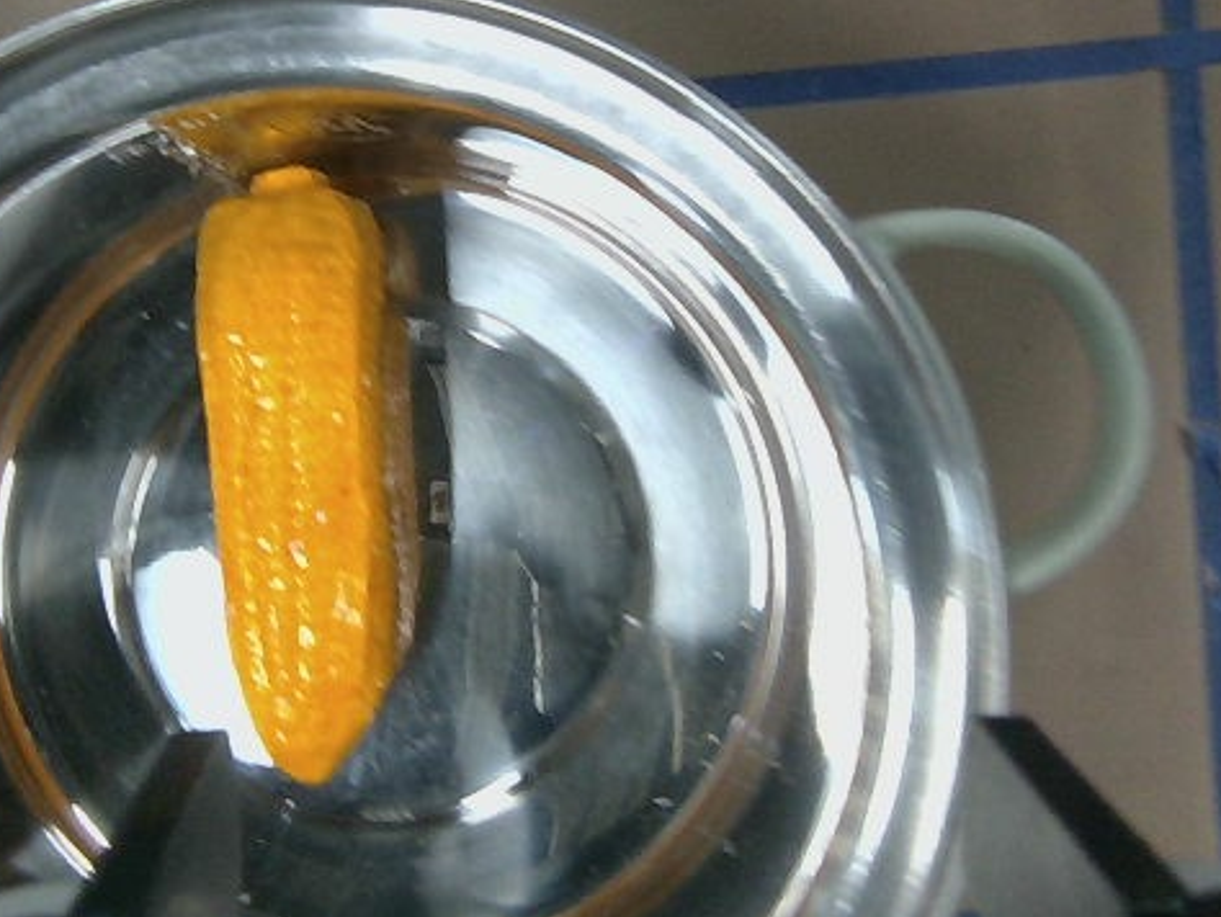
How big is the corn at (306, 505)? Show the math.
True span ~ 13.4 cm
Opposite edges: (280, 168), (328, 779)
Span in the image = sqrt((328 - 280)**2 + (779 - 168)**2) = 613 px
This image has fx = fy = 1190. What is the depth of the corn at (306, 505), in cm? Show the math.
Distance = focal length * true span / span in the image = 1190 * 13.4 / 613 = 26.0 cm
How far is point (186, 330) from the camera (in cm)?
28.3
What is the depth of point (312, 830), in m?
0.294
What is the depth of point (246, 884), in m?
0.283
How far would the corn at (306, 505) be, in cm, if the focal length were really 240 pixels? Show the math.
Distance = focal length * true span / span in the image = 240 * 13.4 / 613 = 5.2 cm
